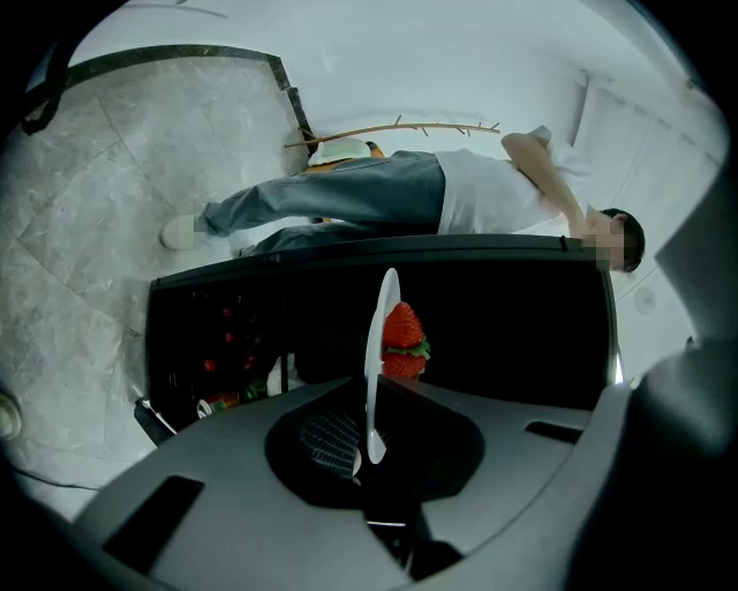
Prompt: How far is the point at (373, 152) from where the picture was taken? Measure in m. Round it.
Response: Looks like 1.16 m.

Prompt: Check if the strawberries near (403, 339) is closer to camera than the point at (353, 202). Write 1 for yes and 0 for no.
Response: 1

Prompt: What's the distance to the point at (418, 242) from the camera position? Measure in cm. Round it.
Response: About 18 cm from the camera.

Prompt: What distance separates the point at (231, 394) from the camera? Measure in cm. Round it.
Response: About 31 cm.

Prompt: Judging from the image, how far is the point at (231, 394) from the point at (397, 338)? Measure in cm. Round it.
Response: Close to 45 cm.

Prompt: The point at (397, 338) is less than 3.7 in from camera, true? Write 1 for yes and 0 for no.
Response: 0

